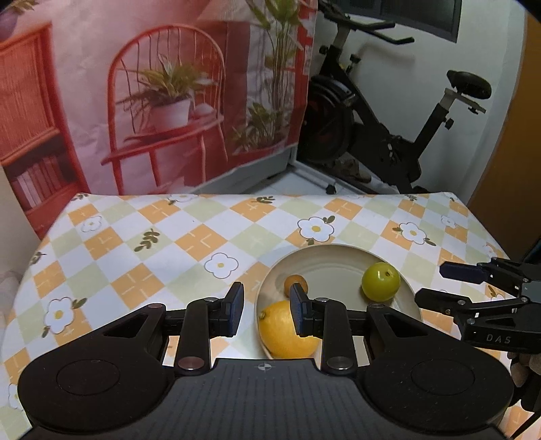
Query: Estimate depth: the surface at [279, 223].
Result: That's 0.388m.
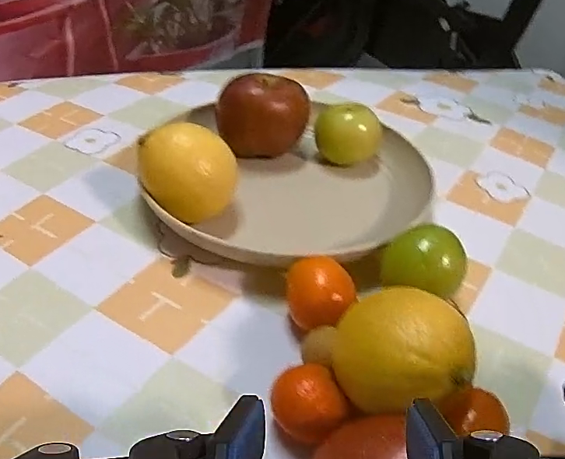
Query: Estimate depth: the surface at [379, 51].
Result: That's 1.447m.
